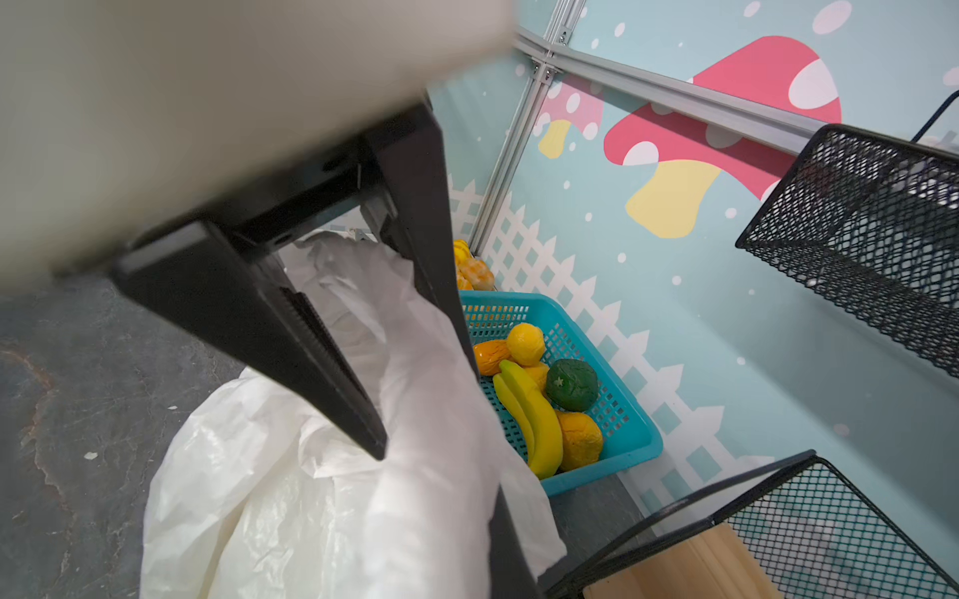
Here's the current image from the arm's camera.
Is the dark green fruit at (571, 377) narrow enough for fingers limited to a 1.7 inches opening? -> Nope
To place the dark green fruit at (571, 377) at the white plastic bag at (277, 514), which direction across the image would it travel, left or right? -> Left
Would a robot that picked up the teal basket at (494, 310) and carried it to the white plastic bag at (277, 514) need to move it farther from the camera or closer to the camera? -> Closer
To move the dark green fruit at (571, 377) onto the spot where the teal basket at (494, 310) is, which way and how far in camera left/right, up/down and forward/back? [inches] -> 3.7 inches to the left, then 3.0 inches up, then 3.0 inches forward
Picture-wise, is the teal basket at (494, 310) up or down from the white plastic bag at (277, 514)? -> Up
